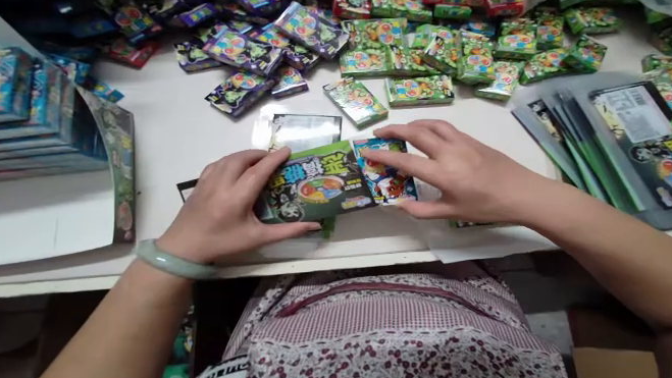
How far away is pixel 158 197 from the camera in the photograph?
40.3 cm

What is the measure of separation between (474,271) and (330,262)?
198 millimetres

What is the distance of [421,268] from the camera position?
428 mm

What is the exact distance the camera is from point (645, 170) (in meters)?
0.32

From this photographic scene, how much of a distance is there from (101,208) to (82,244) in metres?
0.05

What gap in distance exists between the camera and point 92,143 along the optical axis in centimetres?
35.8

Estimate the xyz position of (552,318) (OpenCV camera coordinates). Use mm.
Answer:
(706, 556, 1034)

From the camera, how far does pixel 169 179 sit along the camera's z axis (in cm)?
40.5

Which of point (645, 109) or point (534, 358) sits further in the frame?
point (645, 109)

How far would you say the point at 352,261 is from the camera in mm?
353

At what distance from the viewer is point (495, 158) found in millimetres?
237

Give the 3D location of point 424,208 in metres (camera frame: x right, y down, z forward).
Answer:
(0.074, 0.020, 0.264)

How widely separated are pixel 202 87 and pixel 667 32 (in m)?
0.64

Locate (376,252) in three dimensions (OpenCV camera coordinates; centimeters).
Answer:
(4.6, 8.9, 35.9)

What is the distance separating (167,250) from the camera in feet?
0.96

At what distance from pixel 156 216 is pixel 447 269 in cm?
35.8

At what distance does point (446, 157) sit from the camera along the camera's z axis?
0.766 ft

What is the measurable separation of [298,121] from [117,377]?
1.089ft

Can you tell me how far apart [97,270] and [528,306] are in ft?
3.88
